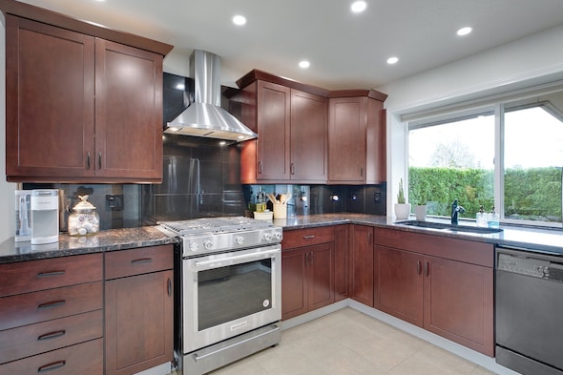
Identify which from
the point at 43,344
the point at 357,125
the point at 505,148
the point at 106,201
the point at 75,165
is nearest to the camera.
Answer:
the point at 43,344

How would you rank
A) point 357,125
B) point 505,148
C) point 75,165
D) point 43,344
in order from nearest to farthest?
point 43,344
point 75,165
point 505,148
point 357,125

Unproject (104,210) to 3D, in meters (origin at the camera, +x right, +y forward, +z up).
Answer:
(-1.48, 2.32, -0.19)

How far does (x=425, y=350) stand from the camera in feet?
7.59

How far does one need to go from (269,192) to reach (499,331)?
234 centimetres

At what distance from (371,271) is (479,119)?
1.95m

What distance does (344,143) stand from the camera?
11.3ft

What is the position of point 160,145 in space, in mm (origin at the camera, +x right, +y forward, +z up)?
(-994, 2287, 345)

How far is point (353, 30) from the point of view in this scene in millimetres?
2289

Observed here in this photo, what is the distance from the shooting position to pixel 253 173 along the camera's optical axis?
2.88 m

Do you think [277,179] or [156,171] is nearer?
[156,171]

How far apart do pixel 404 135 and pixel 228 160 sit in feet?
7.42

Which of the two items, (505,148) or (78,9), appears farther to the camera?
(505,148)

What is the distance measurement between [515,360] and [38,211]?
328cm

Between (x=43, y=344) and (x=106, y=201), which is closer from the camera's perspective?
(x=43, y=344)

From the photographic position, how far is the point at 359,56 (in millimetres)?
2763

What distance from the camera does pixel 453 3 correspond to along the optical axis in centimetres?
195

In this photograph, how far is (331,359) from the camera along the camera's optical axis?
219 centimetres

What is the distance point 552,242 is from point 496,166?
116 centimetres

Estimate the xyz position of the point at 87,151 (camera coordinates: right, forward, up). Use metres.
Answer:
(-1.40, 1.99, 0.26)

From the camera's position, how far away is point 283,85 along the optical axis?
3.04 meters

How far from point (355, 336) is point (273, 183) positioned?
1.65m

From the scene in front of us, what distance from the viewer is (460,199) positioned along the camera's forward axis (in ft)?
10.0
